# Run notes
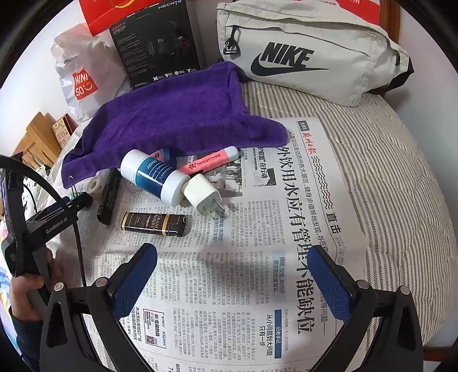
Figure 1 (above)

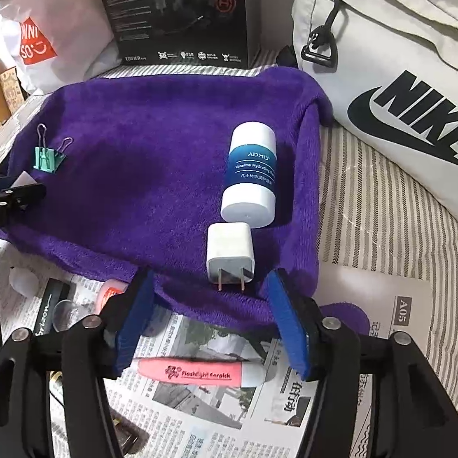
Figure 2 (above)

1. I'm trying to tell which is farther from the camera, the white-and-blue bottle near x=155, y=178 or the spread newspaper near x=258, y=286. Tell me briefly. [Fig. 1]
The white-and-blue bottle.
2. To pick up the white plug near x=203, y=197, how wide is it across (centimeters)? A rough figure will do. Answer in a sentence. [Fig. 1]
It's about 3 cm across.
